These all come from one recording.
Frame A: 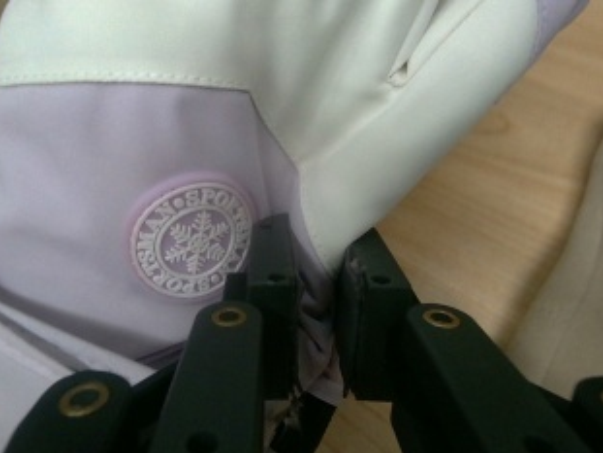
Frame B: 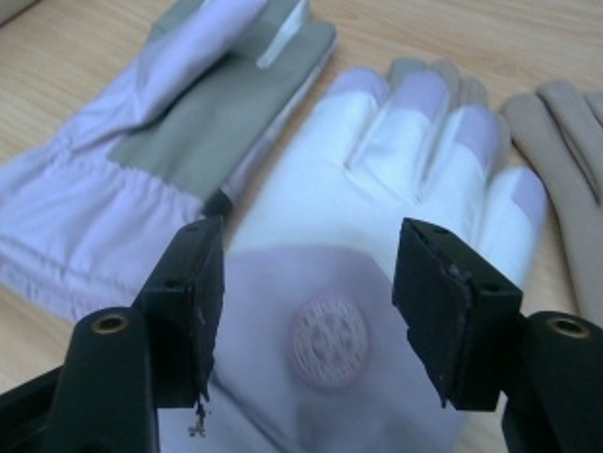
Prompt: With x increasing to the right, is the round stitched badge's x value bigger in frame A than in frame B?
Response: No.

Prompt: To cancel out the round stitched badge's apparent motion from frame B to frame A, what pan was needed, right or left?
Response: Left.

